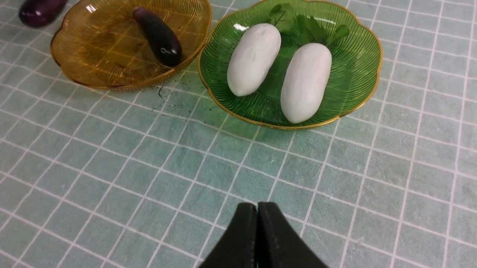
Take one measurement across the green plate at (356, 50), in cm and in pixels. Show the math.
True span ~ 24.6 cm
Edges: (198, 64), (381, 64)
Span in the image = 381 - 198 = 183 px
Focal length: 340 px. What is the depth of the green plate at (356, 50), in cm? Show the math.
Depth = focal length * true span / span in the image = 340 * 24.6 / 183 = 45.7 cm
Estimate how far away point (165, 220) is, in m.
0.395
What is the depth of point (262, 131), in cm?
44.9
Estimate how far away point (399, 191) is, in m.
0.389
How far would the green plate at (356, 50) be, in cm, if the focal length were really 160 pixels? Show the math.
Depth = focal length * true span / span in the image = 160 * 24.6 / 183 = 21.5 cm
